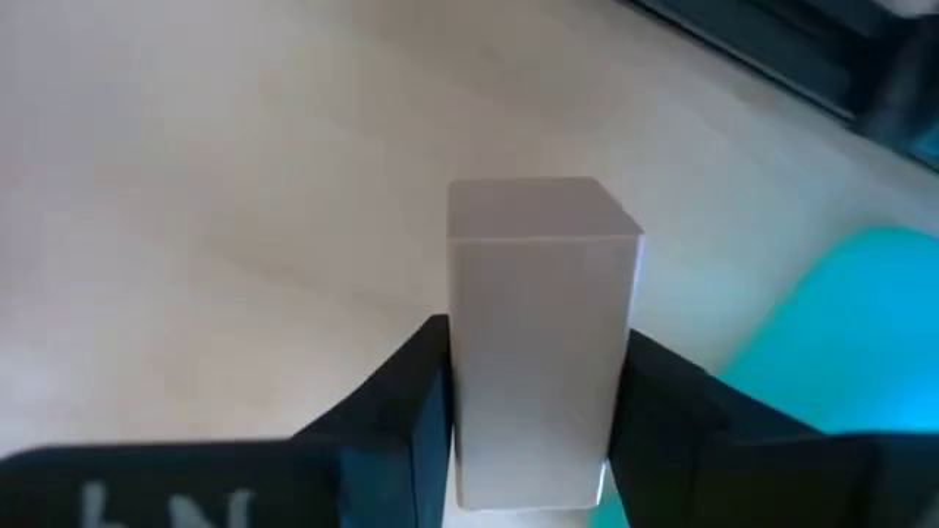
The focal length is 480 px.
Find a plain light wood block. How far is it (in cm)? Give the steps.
Location: (539, 294)
Edge pixels: (451, 344), (627, 344)
Size in the image = 627 - 451 = 176 px
True size ≈ 2.9 cm
Depth = focal length × true size / size in the image = 480 × 2.9 / 176 = 7.9 cm
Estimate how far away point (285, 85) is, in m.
0.112
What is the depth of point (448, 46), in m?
0.110
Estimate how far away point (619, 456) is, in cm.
8.1
